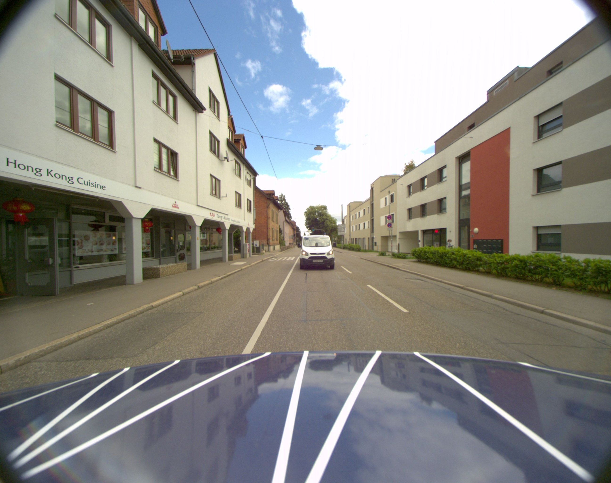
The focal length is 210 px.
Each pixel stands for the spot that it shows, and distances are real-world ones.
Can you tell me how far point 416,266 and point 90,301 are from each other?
15255 millimetres

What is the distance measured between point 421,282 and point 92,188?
12.1 meters

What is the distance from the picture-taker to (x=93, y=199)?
637cm

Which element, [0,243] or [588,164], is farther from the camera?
[588,164]

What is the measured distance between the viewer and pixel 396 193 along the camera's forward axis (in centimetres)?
2905

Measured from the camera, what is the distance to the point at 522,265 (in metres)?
7.38

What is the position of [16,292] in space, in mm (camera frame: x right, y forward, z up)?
(-8675, 6415, -1445)

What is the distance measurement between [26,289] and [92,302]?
2338 millimetres

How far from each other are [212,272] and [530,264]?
13586 mm

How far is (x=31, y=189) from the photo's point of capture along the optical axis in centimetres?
495

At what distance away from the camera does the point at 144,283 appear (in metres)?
8.93

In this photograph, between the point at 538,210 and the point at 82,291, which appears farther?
the point at 538,210

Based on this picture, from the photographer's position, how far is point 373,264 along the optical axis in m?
16.4

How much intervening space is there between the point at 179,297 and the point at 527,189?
17.4 m

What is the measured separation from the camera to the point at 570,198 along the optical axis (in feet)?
32.1

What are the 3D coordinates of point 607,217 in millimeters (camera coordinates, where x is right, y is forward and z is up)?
(12026, 8575, 1041)

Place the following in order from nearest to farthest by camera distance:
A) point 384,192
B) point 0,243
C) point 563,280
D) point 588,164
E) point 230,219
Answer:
1. point 563,280
2. point 0,243
3. point 588,164
4. point 230,219
5. point 384,192

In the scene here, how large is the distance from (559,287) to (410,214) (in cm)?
2009

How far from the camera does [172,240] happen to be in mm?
14270

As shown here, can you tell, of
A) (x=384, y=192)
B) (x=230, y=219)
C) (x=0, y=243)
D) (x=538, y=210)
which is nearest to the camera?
(x=0, y=243)

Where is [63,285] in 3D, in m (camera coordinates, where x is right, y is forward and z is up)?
(-8.66, 7.65, -1.46)

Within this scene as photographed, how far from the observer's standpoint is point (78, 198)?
19.9ft

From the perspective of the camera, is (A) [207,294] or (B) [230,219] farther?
(B) [230,219]
